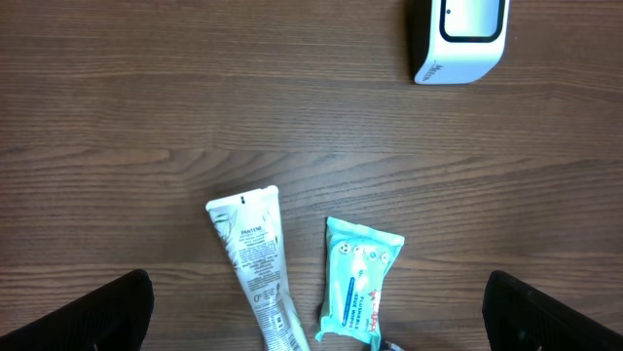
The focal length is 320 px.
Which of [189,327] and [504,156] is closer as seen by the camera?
[189,327]

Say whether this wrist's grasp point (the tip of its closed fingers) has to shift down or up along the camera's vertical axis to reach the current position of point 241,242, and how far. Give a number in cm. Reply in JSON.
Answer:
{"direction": "down", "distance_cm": 3.2}

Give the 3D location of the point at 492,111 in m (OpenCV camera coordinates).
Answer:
(0.234, -0.084, 0.409)

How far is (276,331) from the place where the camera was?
29.9 centimetres

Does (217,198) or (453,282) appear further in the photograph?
(453,282)

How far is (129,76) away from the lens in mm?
353

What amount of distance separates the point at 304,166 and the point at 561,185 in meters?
0.341

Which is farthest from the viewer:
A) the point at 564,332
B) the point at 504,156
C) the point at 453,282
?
the point at 504,156

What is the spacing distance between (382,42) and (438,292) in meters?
0.314

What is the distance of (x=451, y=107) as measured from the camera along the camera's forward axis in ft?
1.319

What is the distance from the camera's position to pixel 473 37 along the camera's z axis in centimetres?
33.6

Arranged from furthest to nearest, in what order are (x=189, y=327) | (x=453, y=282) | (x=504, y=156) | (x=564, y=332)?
(x=504, y=156)
(x=453, y=282)
(x=189, y=327)
(x=564, y=332)

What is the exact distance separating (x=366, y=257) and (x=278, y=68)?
240 millimetres

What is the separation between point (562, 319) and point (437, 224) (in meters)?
0.336

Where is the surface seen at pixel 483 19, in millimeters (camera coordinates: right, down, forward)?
(183, -167, 335)

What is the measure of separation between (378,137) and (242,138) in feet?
0.528

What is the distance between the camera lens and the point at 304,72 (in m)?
0.381

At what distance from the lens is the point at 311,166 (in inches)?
14.56

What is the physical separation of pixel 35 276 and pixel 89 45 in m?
0.253

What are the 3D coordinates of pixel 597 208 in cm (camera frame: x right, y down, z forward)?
(37.9, 4.2, 41.6)

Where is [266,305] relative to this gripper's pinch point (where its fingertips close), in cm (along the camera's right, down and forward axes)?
(-4.3, 9.0, 20.6)

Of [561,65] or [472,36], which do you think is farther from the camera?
[561,65]

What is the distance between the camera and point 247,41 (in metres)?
0.376

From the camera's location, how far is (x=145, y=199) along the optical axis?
342mm

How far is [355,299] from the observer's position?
328mm

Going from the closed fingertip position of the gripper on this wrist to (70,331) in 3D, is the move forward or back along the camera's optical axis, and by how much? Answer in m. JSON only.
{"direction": "back", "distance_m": 0.029}

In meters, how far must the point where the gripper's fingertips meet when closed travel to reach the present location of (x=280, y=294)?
0.238
